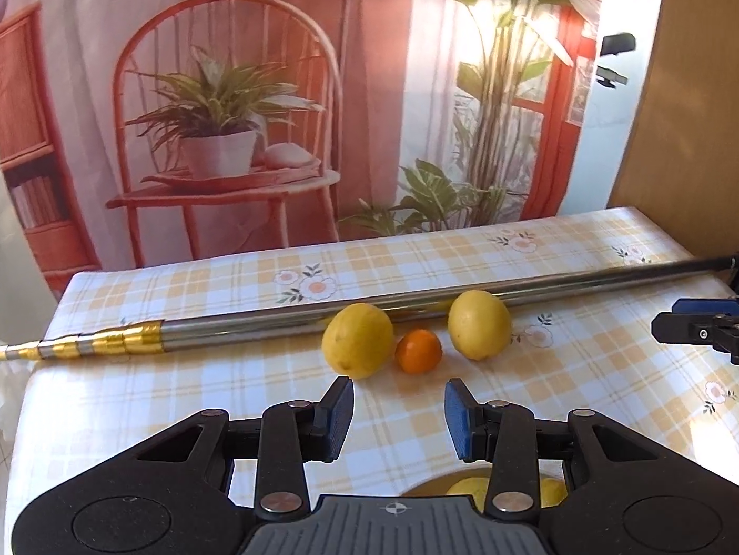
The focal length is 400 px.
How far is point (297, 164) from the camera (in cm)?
66.8
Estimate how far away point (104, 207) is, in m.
0.599
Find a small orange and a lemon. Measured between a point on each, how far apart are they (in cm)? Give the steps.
Small orange: at (418, 352), depth ≈ 31.2 cm
Lemon: at (358, 340), depth ≈ 29.1 cm
Offset in the image plane ≈ 4.8 cm
Depth offset = 31.2 - 29.1 = 2.1 cm
Distance = √(offset in the image plane² + depth offset²) = √(4.8² + 2.1²) = 5.2 cm
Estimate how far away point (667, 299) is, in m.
0.420
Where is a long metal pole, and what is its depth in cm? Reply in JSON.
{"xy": [310, 320], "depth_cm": 33.6}
